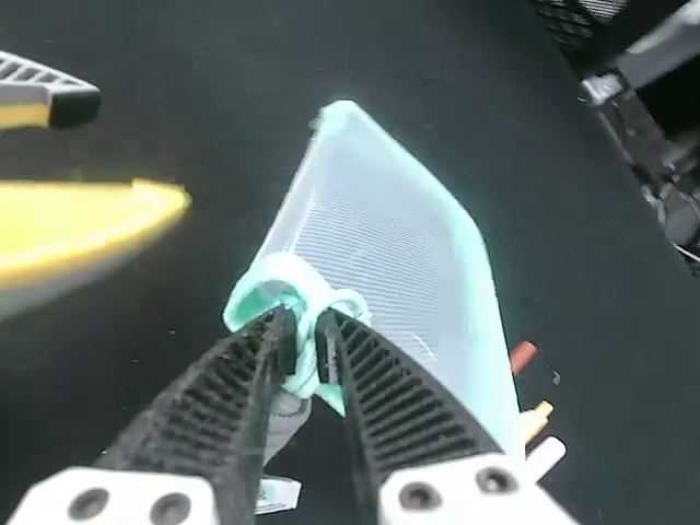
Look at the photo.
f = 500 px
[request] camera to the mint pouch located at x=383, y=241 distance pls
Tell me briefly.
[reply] The distance from the camera to the mint pouch located at x=383, y=241 is 11.4in.
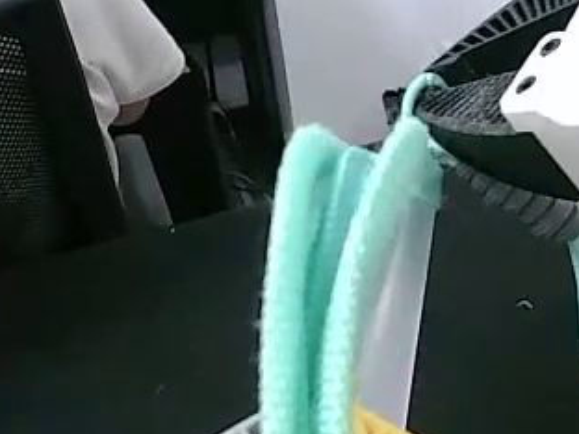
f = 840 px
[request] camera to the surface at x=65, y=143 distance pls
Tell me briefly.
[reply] The distance from the camera to the surface at x=65, y=143 is 24.2in.
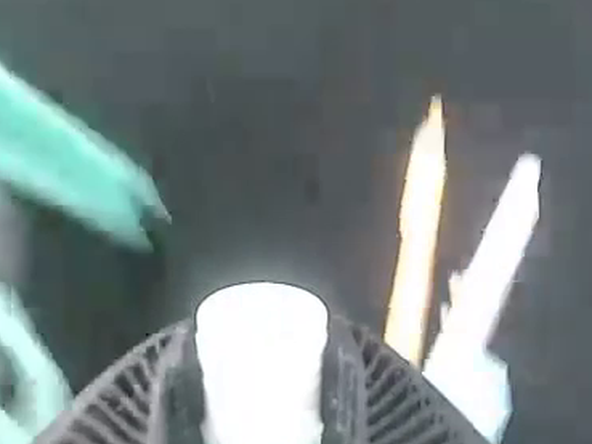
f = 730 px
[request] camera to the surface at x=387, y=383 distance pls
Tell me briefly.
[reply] The distance from the camera to the surface at x=387, y=383 is 4.5in.
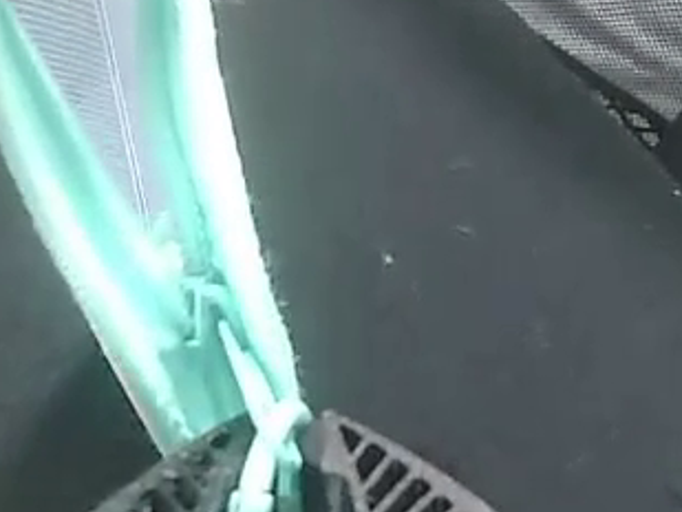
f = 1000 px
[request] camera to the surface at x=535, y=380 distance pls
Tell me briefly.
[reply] The distance from the camera to the surface at x=535, y=380 is 15.5in.
